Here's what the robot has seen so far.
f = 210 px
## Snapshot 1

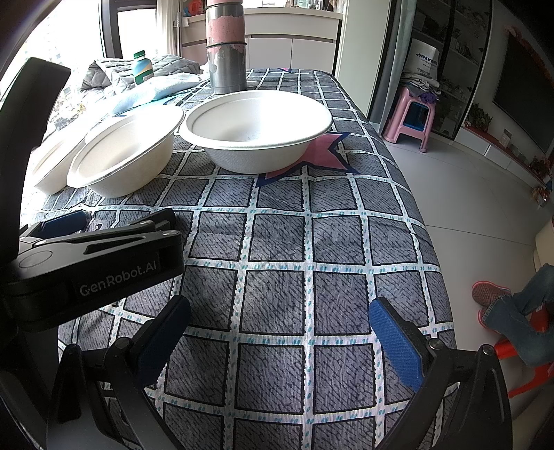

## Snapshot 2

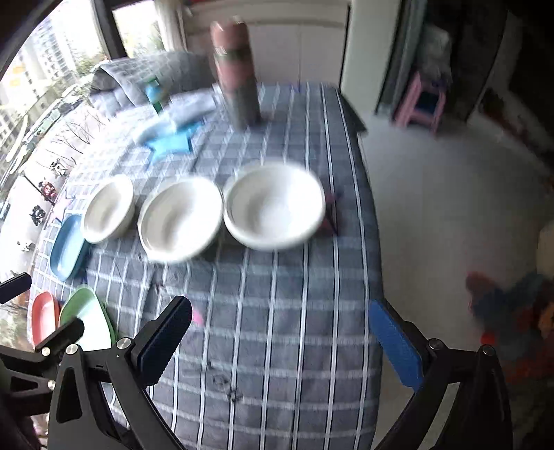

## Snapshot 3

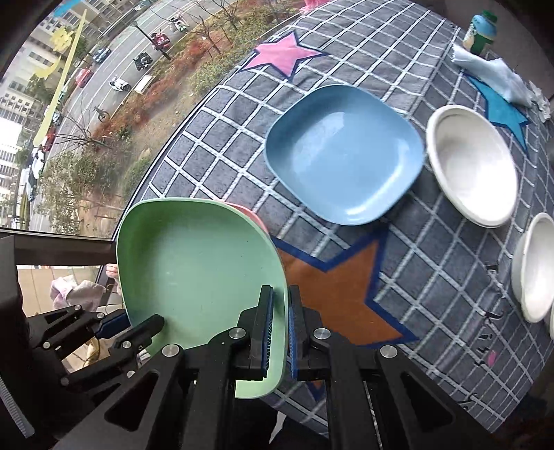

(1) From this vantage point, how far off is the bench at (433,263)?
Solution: Approx. 16.9 centimetres.
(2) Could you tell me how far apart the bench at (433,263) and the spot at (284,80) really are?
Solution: Approx. 27.2 centimetres.
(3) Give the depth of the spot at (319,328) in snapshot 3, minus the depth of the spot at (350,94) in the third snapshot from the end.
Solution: -111.5 centimetres.
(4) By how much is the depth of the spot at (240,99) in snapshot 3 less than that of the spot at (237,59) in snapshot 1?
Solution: 5.5 centimetres.
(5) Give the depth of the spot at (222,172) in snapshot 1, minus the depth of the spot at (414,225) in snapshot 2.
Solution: -73.2 centimetres.
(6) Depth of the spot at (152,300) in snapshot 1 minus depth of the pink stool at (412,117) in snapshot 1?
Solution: Approx. -109.8 centimetres.
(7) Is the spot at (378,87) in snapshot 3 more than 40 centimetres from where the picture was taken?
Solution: No.
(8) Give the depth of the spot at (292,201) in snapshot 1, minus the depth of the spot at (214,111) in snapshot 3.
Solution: -7.3 centimetres.
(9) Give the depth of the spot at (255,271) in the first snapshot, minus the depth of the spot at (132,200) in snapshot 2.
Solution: -16.8 centimetres.
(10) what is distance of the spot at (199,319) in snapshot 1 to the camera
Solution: Approx. 11.0 centimetres.
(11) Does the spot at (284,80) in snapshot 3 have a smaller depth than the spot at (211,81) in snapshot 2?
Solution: Yes.
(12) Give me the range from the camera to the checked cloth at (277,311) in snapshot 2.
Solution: Approx. 24.7 centimetres.
